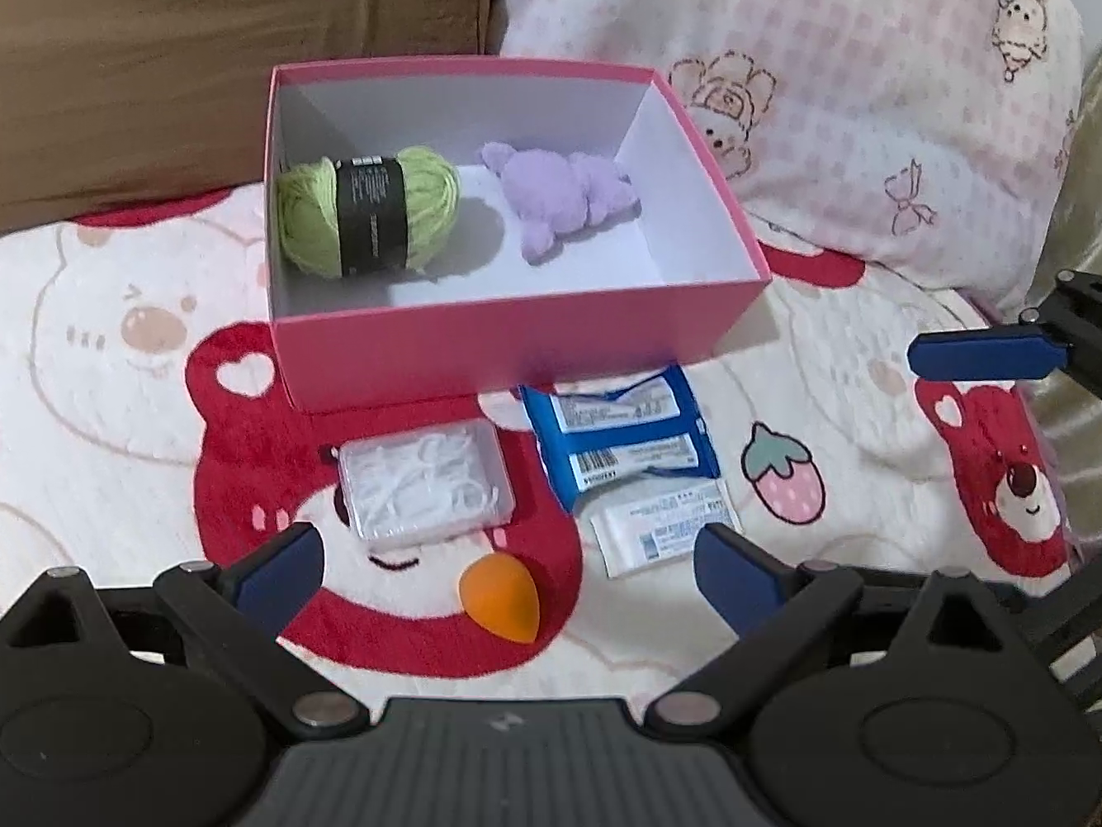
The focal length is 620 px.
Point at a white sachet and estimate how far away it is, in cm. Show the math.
Location: (660, 529)
Endpoints: (656, 494), (675, 558)
Apparent span = √((675 − 656)² + (558 − 494)²) = 67 px
Actual span ≈ 4.0 cm
Distance from the camera = focal length × actual span ÷ apparent span = 620 × 4.0 ÷ 67 = 37.0 cm
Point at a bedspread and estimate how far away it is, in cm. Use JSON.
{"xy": [82, 387], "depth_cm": 33.6}
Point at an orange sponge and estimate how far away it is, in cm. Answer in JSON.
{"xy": [499, 602], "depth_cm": 30.7}
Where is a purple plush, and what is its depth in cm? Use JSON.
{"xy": [565, 194], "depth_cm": 43.1}
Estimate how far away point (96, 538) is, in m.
0.30
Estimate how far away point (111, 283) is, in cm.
37.9
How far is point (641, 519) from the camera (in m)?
0.35
